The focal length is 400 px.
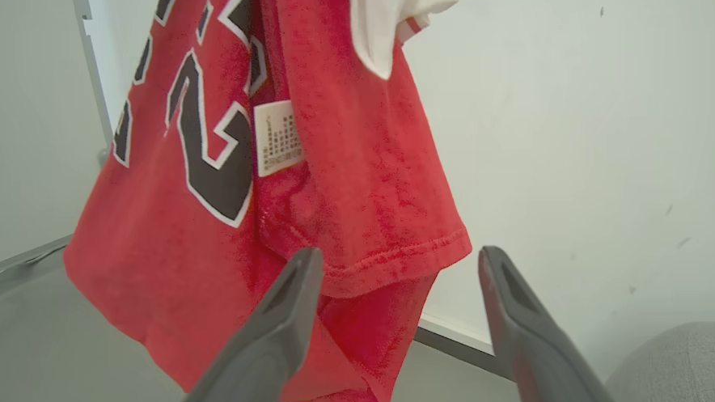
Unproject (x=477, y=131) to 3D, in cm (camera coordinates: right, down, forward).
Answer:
(17.2, -10.1, 56.0)

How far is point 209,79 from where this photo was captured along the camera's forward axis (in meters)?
0.145

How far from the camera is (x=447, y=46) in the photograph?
551 mm

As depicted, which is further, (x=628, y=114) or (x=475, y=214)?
(x=475, y=214)

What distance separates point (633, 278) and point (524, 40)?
13.94 inches

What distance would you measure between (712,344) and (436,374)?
449 mm

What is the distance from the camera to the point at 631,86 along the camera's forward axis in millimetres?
440

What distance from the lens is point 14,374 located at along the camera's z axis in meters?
0.686

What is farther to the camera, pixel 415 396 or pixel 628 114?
pixel 415 396

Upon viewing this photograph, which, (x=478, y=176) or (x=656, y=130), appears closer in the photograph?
(x=656, y=130)

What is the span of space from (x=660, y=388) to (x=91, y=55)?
1.040 metres

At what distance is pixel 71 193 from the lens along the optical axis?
883 mm

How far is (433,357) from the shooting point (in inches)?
28.04

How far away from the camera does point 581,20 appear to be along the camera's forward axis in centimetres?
45.2

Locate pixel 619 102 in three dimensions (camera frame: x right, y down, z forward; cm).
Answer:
(31.7, -12.3, 45.1)

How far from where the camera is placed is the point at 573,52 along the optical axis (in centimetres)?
46.6

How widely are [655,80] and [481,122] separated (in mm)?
214

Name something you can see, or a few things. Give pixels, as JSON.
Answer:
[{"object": "small care label", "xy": [277, 138]}]
